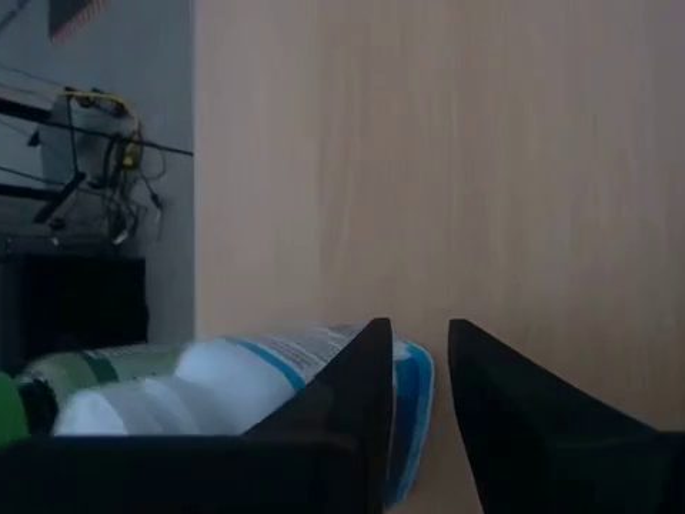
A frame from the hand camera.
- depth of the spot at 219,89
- Approx. 19.2 cm
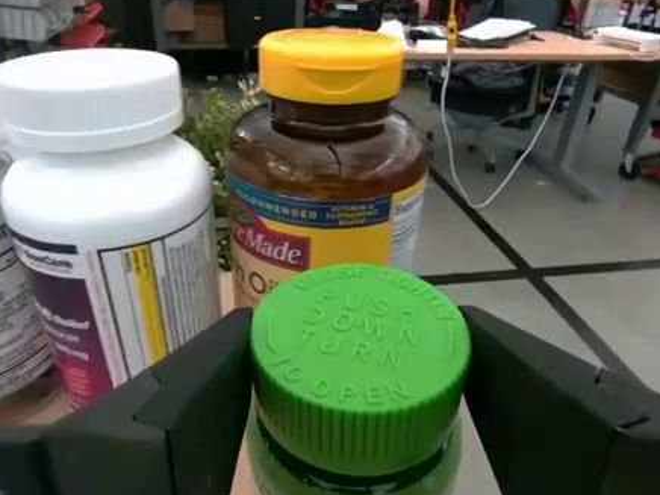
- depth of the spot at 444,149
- Approx. 319.0 cm
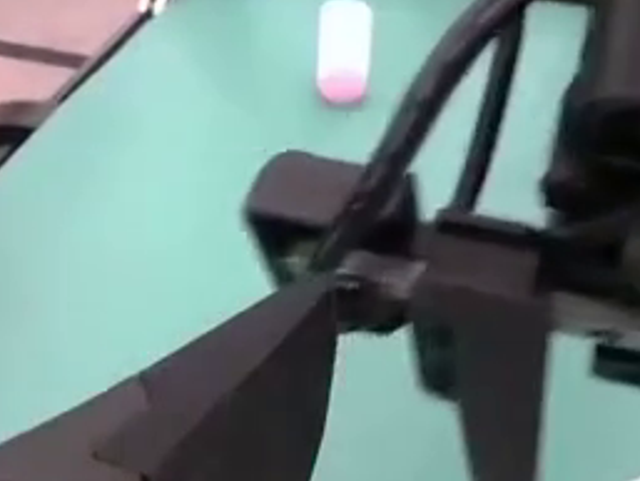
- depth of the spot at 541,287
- Approx. 17.7 cm
